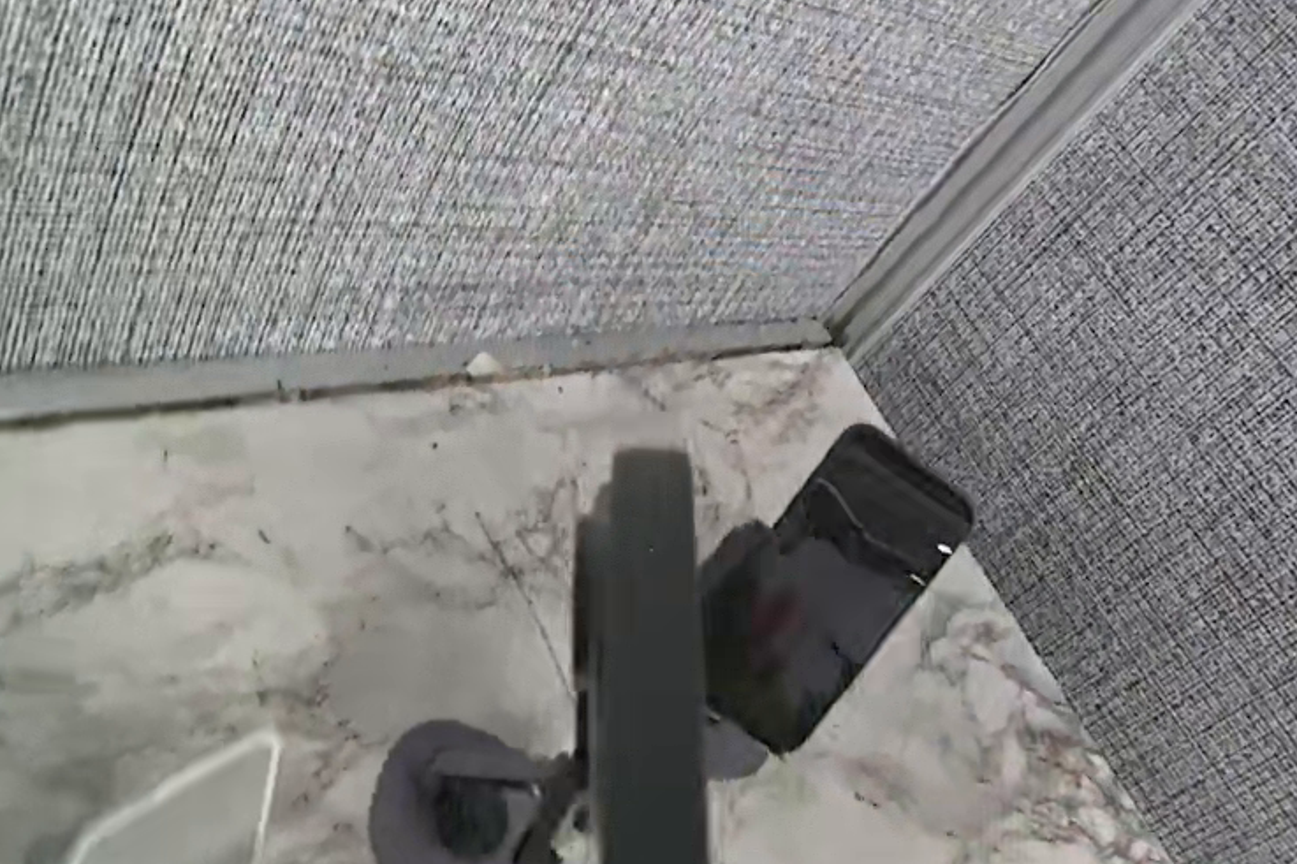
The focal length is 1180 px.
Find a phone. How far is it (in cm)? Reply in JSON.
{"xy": [812, 585], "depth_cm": 53.5}
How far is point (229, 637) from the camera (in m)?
0.488
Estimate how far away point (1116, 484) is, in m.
0.835
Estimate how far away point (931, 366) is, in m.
0.932
